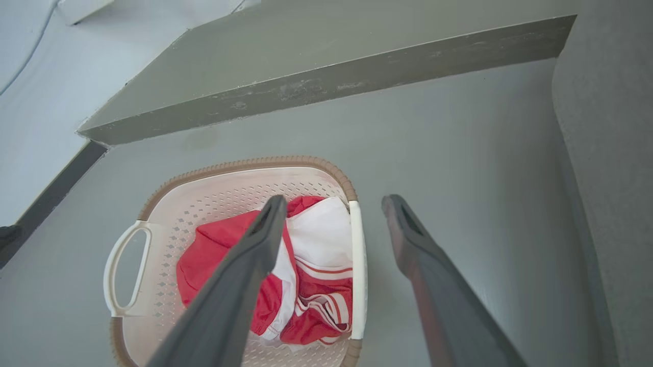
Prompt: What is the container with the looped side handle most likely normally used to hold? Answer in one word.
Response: Laundry

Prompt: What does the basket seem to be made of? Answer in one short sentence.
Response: The basket seems to be made of plastic.

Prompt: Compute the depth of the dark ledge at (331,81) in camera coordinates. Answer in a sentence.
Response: The dark ledge at (331,81) lies at roughly 437 mm from the camera.

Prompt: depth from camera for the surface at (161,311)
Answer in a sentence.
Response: The picture puts the surface at (161,311) at a depth of 315 mm.

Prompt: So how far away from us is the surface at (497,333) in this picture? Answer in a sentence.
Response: Measured from the camera, the surface at (497,333) is 56 mm away.

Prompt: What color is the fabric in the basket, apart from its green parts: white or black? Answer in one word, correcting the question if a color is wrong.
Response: Red

